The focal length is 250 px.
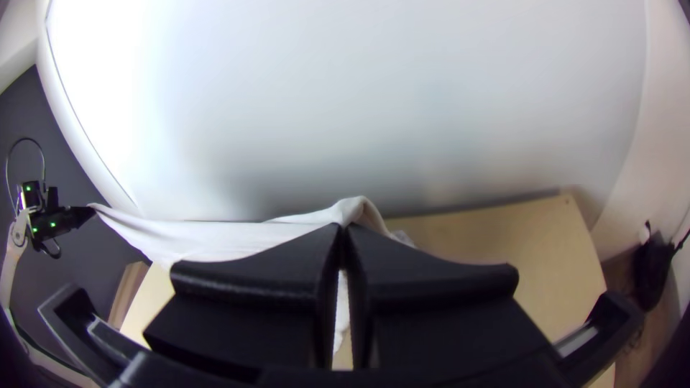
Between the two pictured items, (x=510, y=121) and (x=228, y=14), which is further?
(x=510, y=121)

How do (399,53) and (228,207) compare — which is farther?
(228,207)

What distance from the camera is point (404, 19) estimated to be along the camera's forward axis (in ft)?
0.944

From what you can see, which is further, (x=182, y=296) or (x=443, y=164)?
(x=443, y=164)

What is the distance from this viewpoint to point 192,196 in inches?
25.12

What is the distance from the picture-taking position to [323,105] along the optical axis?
1.313 feet

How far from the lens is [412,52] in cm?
31.8

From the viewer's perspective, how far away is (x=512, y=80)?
0.308 metres

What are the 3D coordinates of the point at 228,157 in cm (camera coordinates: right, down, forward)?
(-25.7, -1.4, 51.2)

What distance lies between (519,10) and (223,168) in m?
0.658

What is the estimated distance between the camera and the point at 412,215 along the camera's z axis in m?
0.539

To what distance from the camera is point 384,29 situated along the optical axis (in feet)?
0.996

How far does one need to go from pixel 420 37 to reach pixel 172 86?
473 mm

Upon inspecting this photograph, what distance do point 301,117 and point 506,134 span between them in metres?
0.368

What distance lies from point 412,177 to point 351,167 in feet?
0.394

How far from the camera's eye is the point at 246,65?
1.204 feet

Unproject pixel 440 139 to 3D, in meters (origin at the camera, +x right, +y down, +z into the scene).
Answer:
(0.168, -0.043, 0.405)

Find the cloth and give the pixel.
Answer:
[353, 210]
